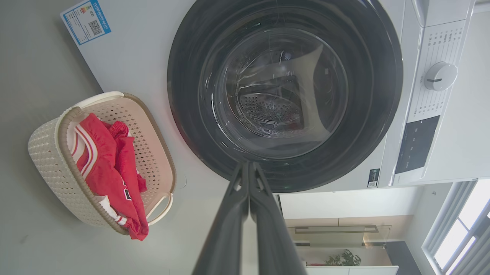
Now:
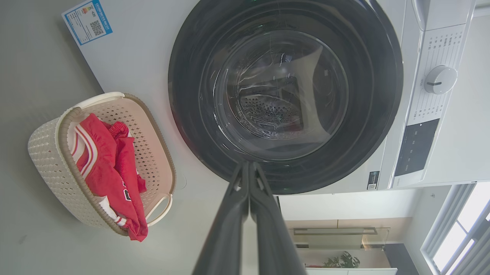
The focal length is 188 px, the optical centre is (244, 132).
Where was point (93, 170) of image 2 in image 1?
[93, 170]
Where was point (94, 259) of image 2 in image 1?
[95, 258]
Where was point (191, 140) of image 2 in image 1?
[191, 139]
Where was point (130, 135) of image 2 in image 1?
[130, 134]
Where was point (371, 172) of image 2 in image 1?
[371, 170]
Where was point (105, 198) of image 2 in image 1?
[105, 197]
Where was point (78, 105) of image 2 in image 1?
[77, 105]
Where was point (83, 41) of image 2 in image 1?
[82, 41]
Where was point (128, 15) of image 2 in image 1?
[126, 15]
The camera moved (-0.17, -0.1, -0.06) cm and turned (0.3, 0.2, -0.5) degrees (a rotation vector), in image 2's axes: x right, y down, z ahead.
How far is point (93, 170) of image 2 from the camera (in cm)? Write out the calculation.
Match in image 1: (93, 170)
Lens distortion: too large to triangulate
Estimated depth ≈ 33.8 cm
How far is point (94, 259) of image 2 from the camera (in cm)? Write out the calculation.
Match in image 1: (95, 258)
Lens distortion: too large to triangulate
Estimated depth ≈ 39.6 cm
